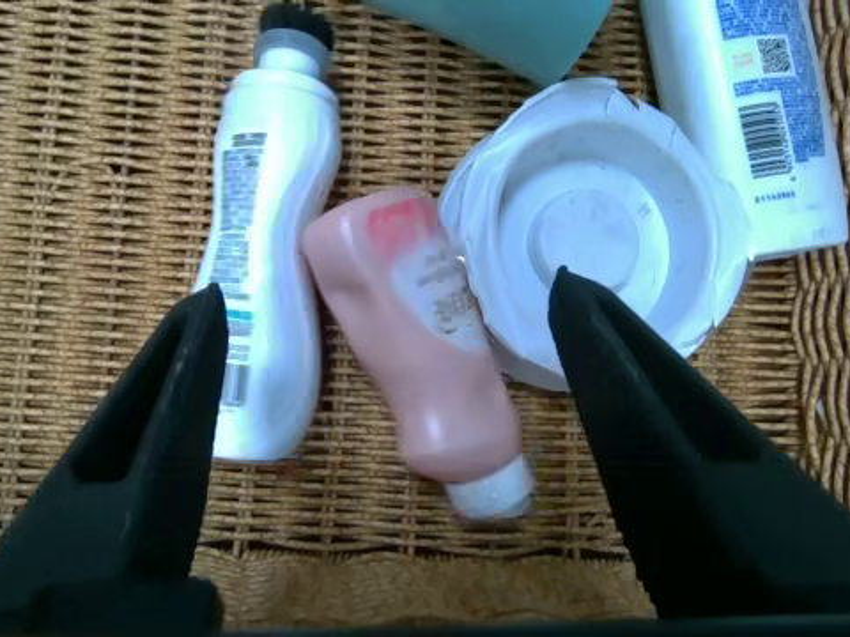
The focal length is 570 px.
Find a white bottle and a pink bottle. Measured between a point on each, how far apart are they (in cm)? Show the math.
White bottle: at (264, 266), depth ≈ 17.5 cm
Pink bottle: at (427, 354), depth ≈ 17.3 cm
Gap across the image ≈ 5.6 cm
Depth gap = 17.5 − 17.3 = 0.2 cm
Straight-line distance = √(gap across the image² + depth gap²) = √(5.6² + 0.2²) = 5.6 cm
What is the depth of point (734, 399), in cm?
22.1
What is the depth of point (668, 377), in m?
0.09
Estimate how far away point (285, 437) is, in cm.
17.3
